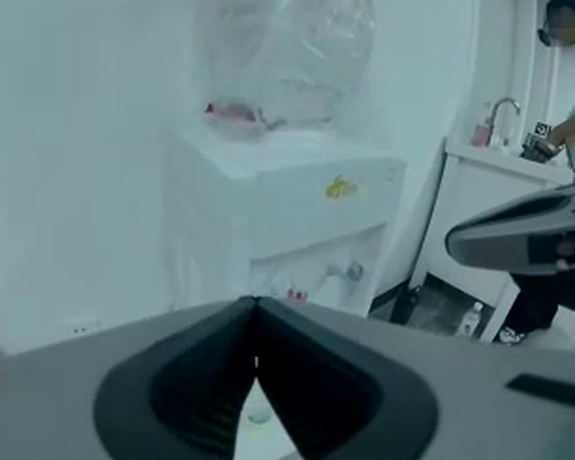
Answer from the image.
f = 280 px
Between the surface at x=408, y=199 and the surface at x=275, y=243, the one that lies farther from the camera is the surface at x=408, y=199.
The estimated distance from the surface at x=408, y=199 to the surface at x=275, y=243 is 92.7 centimetres.
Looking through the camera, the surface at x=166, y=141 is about 45.2 centimetres away.
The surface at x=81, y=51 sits 30.3 centimetres from the camera.
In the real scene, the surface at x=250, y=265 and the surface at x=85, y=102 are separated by 36.2 centimetres, point to point.
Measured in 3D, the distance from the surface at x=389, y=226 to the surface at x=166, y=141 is 40.7 centimetres.
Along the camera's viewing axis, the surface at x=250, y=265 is 31.5 centimetres out.
